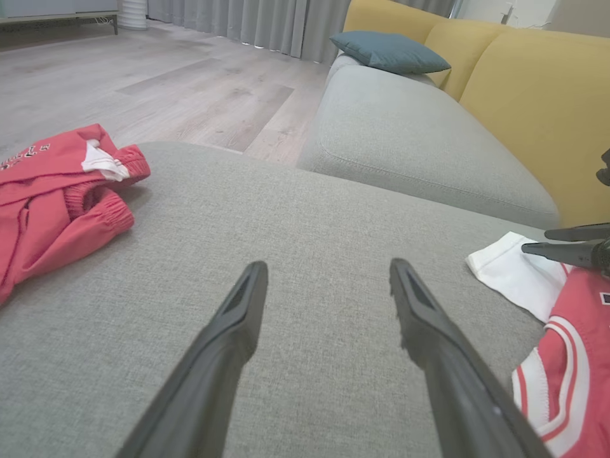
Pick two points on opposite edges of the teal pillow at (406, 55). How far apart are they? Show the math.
True size ≈ 65.5 cm
Edge pixels: (330, 36), (450, 66)
Size in the image = √((450 − 330)² + (66 − 36)²) = 124 px
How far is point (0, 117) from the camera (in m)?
1.035
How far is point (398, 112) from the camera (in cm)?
80.1
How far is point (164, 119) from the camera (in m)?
1.318
